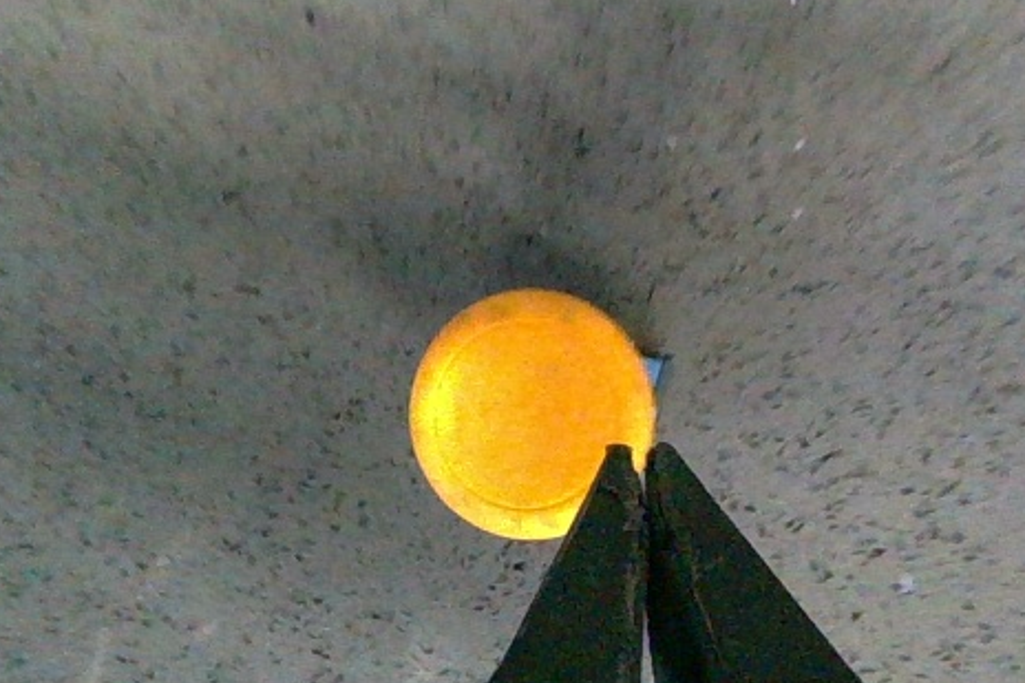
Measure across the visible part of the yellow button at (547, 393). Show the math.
Physical size ≈ 3.6 cm
Endpoints: (433, 489), (621, 332)
Size in pixels = √((621 − 433)² + (489 − 332)²) = 245 px
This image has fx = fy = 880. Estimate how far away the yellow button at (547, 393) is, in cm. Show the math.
Depth = focal length × physical size / size in pixels = 880 × 3.6 / 245 = 12.9 cm
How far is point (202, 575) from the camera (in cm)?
20.6
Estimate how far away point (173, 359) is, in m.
0.210
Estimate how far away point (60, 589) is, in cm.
21.0
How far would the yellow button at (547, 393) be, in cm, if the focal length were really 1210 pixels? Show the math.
Depth = focal length × physical size / size in pixels = 1210 × 3.6 / 245 = 17.8 cm
